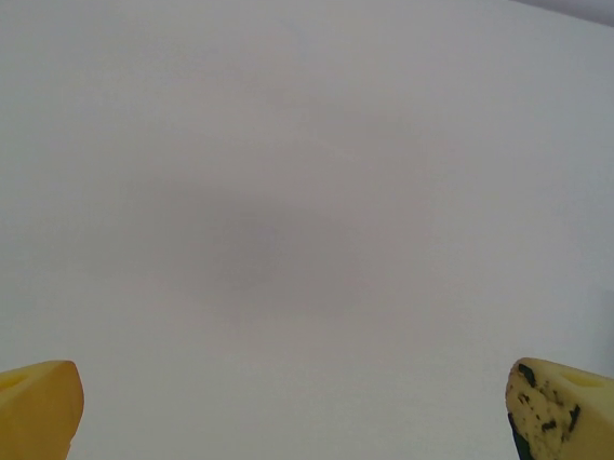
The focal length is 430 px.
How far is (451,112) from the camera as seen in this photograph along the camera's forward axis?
0.346 m

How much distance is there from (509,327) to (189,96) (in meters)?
0.274

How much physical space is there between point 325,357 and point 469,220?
143mm

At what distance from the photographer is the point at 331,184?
300 mm

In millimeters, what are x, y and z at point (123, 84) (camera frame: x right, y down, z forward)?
(-138, -109, 310)

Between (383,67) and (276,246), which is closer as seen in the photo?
(276,246)

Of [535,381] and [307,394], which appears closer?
[535,381]

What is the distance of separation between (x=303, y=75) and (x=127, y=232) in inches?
7.27

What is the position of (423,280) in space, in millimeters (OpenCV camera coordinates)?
(75, 33, 280)

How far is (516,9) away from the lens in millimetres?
413

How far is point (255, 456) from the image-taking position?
222 millimetres

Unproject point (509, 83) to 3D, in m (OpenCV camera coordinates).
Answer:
(0.174, -0.126, 0.369)

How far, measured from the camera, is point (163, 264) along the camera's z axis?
0.258 m

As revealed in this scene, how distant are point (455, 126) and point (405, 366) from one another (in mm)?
193

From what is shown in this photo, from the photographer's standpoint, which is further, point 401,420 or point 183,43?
point 183,43

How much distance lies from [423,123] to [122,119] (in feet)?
0.745

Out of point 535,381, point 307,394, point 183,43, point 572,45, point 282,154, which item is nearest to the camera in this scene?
point 535,381

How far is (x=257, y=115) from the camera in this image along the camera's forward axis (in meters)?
0.316

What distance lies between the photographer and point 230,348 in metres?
0.243

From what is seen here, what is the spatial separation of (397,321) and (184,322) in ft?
0.424

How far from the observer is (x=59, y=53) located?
0.314 meters

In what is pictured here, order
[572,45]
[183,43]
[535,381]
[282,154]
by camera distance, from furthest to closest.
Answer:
[572,45]
[183,43]
[282,154]
[535,381]

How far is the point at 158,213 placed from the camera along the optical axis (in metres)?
0.271
